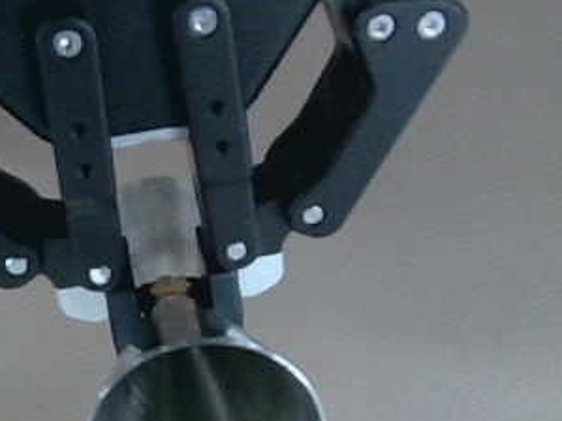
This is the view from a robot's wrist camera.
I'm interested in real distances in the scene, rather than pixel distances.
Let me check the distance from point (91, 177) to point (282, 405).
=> 6.6 cm
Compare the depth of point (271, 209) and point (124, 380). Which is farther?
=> point (271, 209)
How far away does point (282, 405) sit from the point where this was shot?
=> 19.0 cm
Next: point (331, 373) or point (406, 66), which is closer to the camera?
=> point (406, 66)
